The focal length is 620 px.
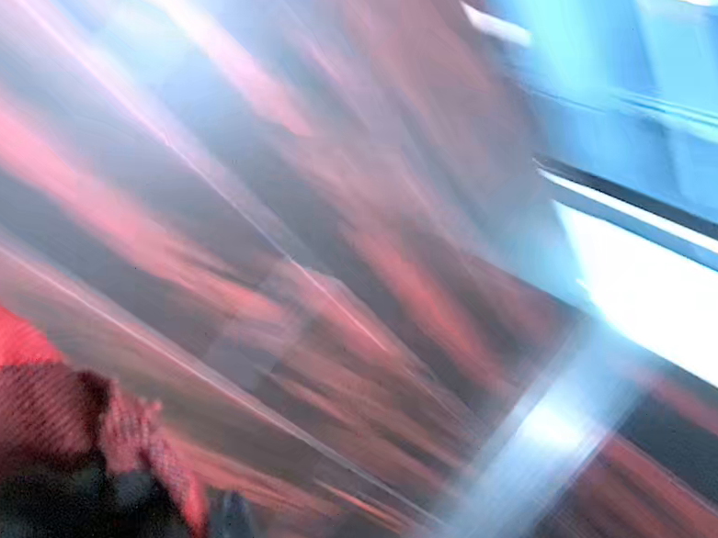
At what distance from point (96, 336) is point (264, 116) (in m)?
0.19

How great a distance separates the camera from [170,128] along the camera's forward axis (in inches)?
15.47

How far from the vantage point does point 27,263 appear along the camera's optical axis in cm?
35.4

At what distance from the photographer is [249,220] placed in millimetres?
479

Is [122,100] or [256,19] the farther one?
[256,19]

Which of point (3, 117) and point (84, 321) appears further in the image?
point (84, 321)

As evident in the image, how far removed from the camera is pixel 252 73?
424 mm

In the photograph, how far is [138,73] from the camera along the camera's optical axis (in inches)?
14.10

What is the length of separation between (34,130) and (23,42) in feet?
0.16

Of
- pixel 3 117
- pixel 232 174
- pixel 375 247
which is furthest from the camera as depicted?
pixel 375 247

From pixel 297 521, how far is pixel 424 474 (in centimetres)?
22.9

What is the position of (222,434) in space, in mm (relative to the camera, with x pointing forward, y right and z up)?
(558, -122, -135)

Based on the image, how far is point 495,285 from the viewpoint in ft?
2.68

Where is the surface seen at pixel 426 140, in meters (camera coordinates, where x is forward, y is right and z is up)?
(0.597, 0.056, 0.113)

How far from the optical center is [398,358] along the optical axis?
2.361 feet

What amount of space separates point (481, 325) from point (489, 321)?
0.055ft

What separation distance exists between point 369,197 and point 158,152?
0.744 feet

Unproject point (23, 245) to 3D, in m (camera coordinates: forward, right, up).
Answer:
(0.348, -0.205, 0.011)

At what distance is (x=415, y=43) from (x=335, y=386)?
0.32m

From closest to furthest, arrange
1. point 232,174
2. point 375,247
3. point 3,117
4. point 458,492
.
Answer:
point 3,117 → point 232,174 → point 375,247 → point 458,492

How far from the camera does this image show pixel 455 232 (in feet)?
2.29

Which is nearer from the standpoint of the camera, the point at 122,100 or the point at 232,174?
the point at 122,100

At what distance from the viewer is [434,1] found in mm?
530
